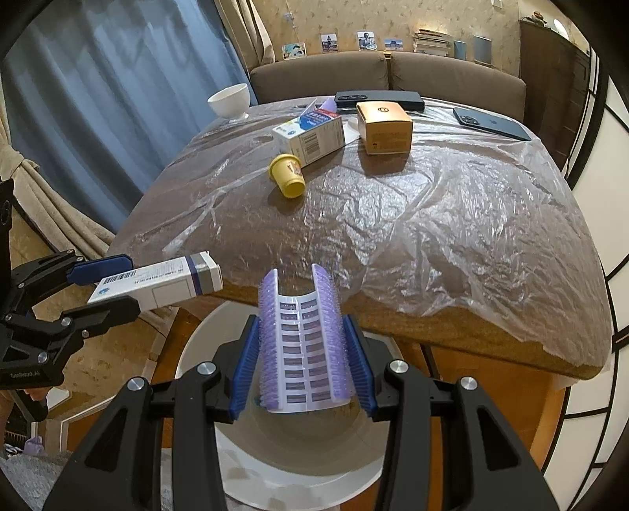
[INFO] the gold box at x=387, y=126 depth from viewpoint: 23.2 centimetres
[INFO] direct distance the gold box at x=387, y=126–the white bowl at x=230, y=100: 31.9 centimetres
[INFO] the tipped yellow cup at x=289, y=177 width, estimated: 3.4 centimetres
